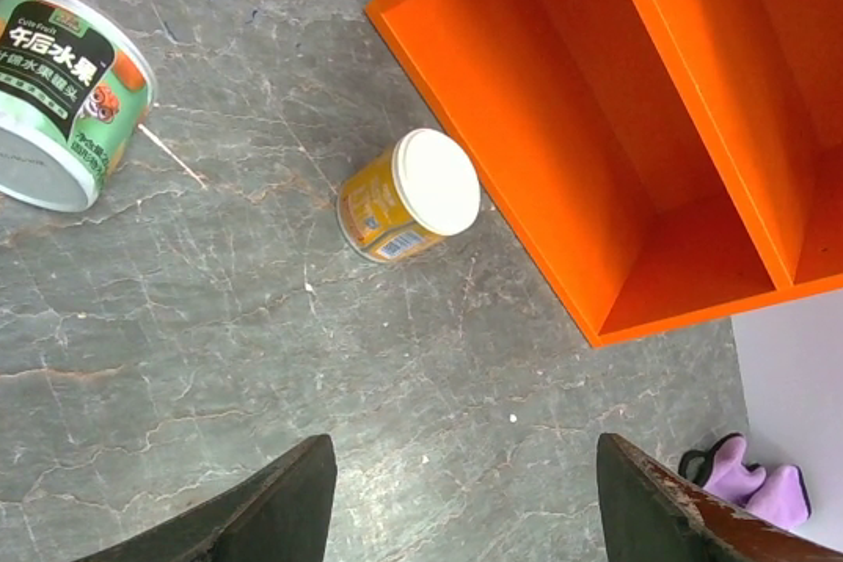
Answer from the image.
Input: Sweeping the gripper from the image's left edge toward its right edge, which object does it meet first, the yellow-labelled can at x=408, y=192 or the green-labelled can at x=55, y=96?
1. the green-labelled can
2. the yellow-labelled can
Output: 1
Input: Approaching the green-labelled can at x=55, y=96 to sweep it apart from the yellow-labelled can at x=408, y=192: come at it from the left or right, in camera terms?
1. left
2. right
Output: 2
